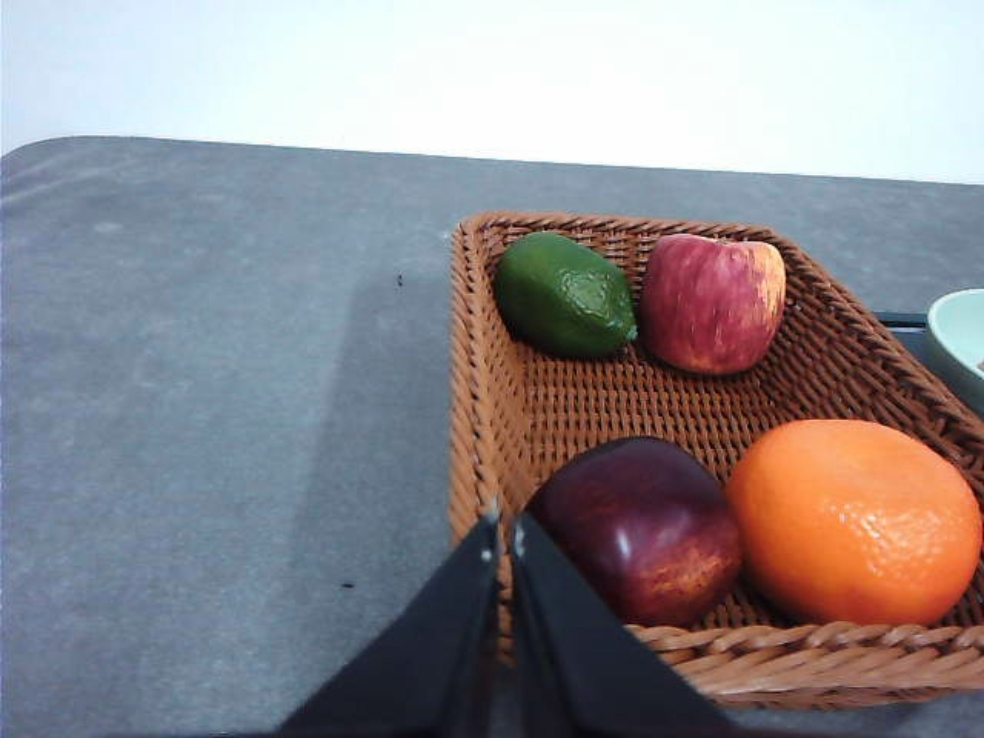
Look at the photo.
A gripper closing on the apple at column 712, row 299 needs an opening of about 6.9 centimeters.
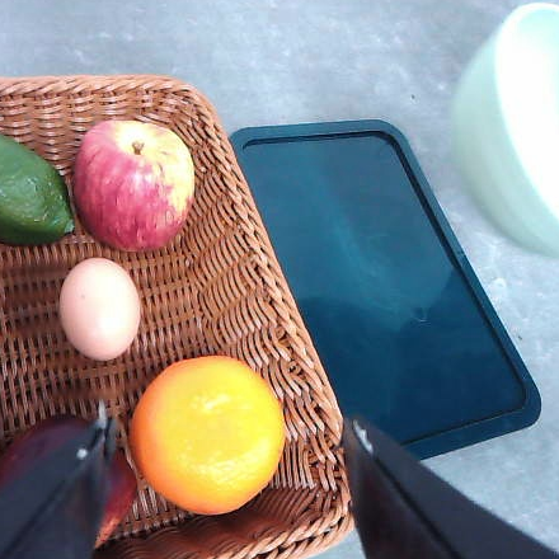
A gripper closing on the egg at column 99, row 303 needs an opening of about 4.2 centimeters.
